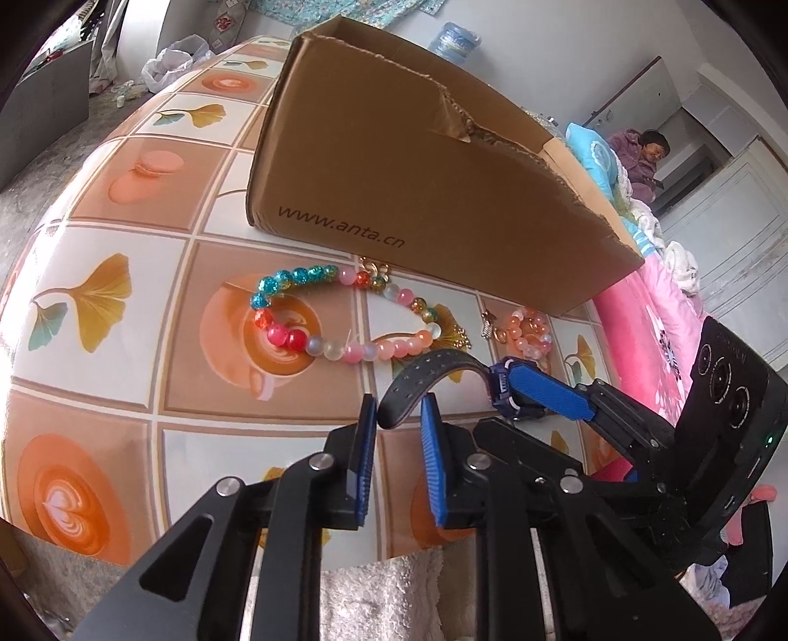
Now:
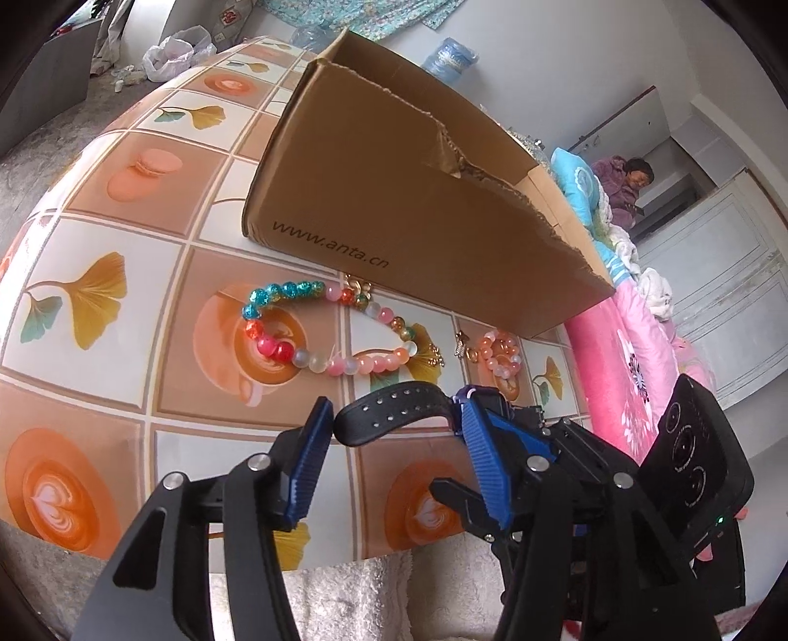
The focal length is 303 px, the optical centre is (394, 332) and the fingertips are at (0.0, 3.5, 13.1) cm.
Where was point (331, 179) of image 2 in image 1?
[333, 155]
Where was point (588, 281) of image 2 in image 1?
[615, 252]
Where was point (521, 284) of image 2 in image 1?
[547, 257]
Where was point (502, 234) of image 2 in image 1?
[522, 203]
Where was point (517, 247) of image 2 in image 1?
[539, 216]
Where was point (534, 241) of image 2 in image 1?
[556, 209]
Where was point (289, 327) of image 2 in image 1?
[301, 315]
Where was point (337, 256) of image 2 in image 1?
[349, 238]
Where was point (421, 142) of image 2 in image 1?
[424, 108]
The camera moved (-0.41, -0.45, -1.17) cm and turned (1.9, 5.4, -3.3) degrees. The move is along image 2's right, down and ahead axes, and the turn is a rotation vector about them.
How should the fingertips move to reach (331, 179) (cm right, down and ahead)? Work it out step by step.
Match in image 1: (333, 155)
Lens distortion: too large to triangulate
Depth ~ 13.0 cm
Right of the camera ~ -3.0 cm
Down from the camera ~ -7.3 cm
From the fingertips = (right, down, depth) - fingertips = (-3.0, -7.3, 13.0) - (0.0, 3.5, 13.1) = (-3.0, -10.8, -0.1) cm
Between the fingers? no
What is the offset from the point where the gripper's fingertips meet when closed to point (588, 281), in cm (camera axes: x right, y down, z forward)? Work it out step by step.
Match in image 1: (615, 252)
Lens distortion: too large to triangulate
Depth ~ 21.5 cm
Right of the camera ~ 16.3 cm
Down from the camera ~ -4.3 cm
From the fingertips = (right, down, depth) - fingertips = (16.3, -4.3, 21.5) - (0.0, 3.5, 13.1) = (16.3, -7.8, 8.4) cm
Between the fingers? no
